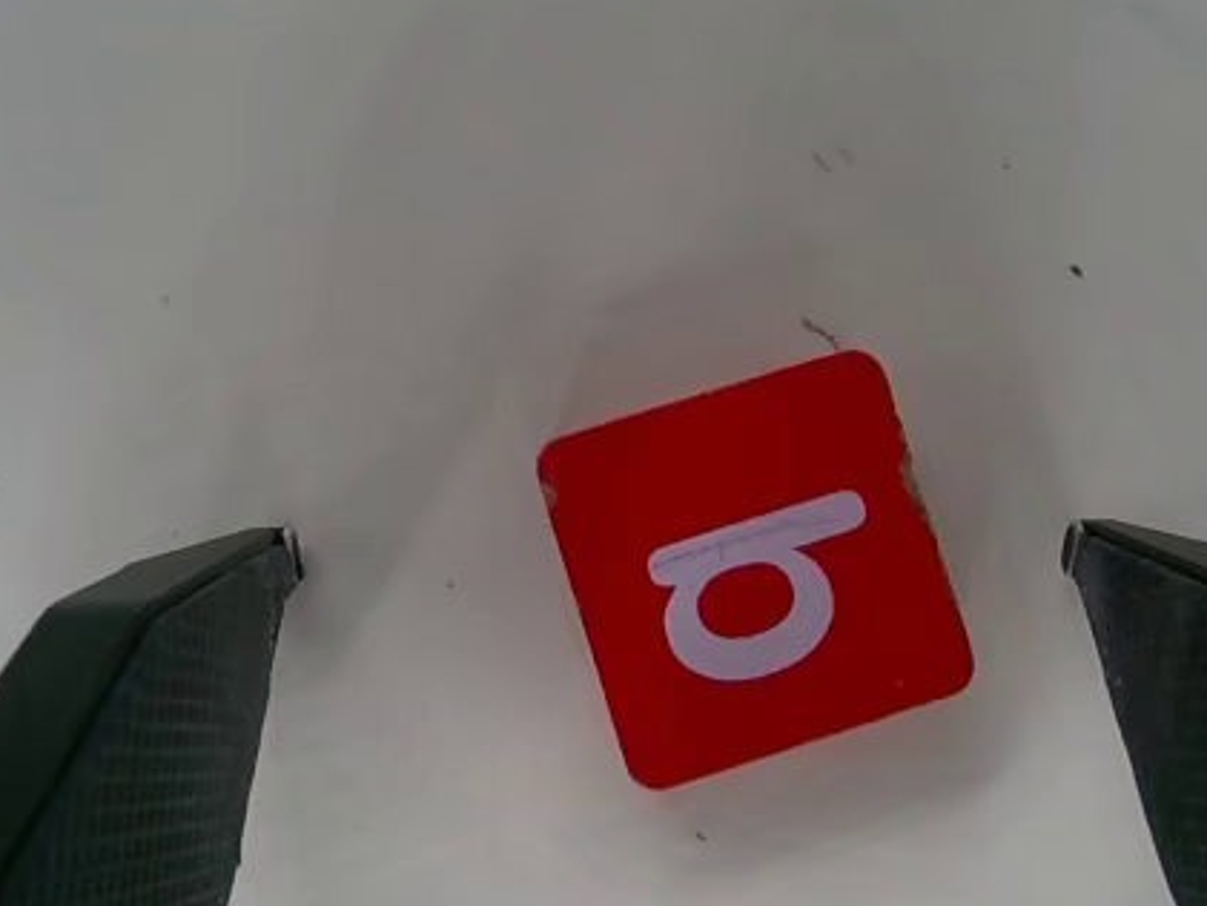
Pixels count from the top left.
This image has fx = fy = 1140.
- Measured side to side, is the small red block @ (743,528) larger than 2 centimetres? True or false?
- True
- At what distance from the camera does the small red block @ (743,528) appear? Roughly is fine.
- Roughly 4 inches
